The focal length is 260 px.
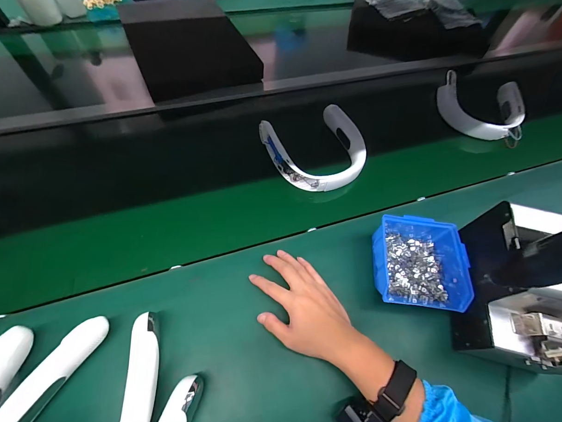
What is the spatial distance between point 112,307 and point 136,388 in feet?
0.411

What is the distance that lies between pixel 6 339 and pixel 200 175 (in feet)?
2.135

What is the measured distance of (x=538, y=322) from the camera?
32.4 cm

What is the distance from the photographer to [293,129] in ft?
3.579

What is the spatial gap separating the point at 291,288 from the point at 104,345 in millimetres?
264

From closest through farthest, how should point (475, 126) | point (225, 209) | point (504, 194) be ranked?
point (225, 209), point (504, 194), point (475, 126)

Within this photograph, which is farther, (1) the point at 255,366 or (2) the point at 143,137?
(2) the point at 143,137

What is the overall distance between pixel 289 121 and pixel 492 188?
2.460 feet

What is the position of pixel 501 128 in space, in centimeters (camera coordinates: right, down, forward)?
(55.0, -20.6, 64.9)

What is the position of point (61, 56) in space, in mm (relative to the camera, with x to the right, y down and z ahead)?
(-733, -517, 869)

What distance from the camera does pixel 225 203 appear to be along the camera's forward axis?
1.651 ft

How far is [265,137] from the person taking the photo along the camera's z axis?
0.556 meters

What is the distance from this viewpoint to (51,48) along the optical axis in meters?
0.840

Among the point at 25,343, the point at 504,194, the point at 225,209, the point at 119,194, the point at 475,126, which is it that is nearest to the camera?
the point at 25,343

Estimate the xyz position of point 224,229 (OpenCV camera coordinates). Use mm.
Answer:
(-111, 37, 504)

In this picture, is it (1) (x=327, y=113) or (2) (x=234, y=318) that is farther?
(1) (x=327, y=113)

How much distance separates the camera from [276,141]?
0.533 m

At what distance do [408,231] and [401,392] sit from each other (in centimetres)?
26.2

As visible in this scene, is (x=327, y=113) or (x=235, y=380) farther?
(x=327, y=113)

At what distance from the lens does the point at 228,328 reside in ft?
1.275

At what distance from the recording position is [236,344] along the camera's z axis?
378mm

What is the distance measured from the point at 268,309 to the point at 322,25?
3.782 ft

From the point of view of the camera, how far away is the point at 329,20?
3.460 feet
